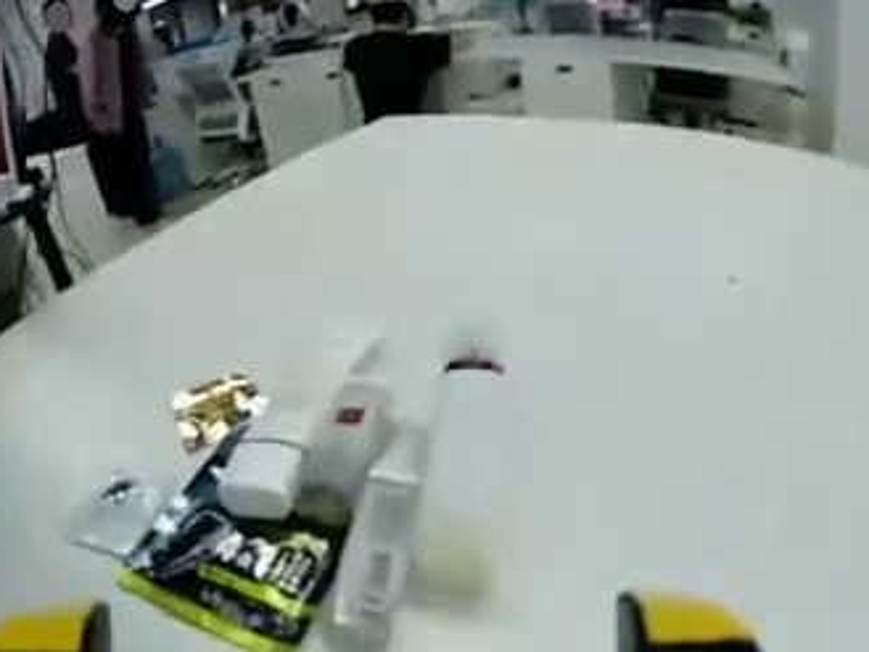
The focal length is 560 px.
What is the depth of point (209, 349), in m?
0.448
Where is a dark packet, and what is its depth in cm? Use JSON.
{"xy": [220, 576], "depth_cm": 25.7}
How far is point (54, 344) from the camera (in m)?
0.517
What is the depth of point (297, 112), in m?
2.757
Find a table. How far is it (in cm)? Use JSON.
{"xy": [709, 333], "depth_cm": 35.1}
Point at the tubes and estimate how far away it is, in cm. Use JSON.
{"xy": [392, 479], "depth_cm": 26.5}
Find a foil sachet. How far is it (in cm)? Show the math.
Location: (215, 413)
Endpoints: (179, 427), (257, 388)
Apparent span = sqrt((257 - 179)**2 + (427 - 388)**2) = 87 px
Real span ~ 6.2 cm
Distance from the camera = focal length * real span / apparent span = 560 * 6.2 / 87 = 39.9 cm
